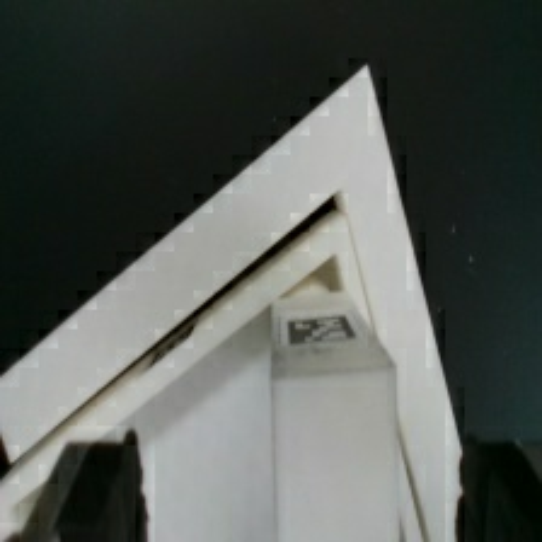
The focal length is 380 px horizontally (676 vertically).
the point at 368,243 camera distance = 15 centimeters
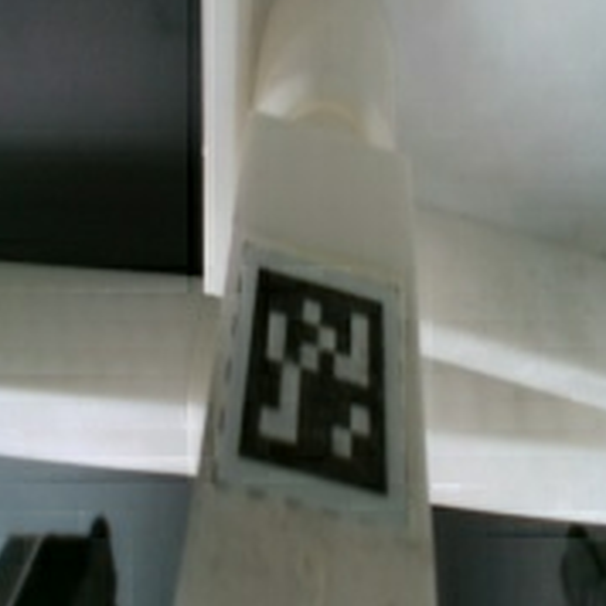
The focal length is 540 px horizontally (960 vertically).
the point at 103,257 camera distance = 18 centimeters
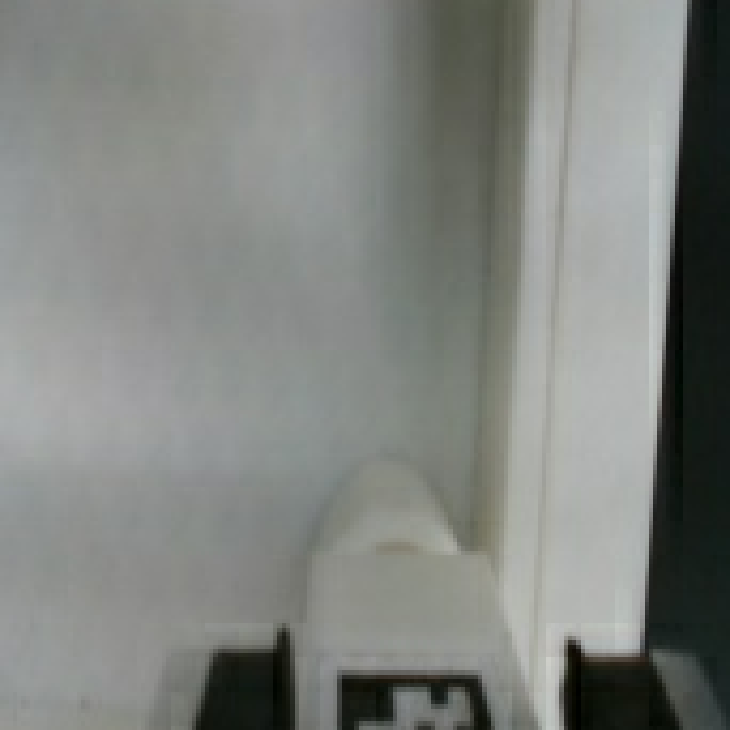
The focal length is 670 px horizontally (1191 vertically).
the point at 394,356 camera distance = 15 centimeters
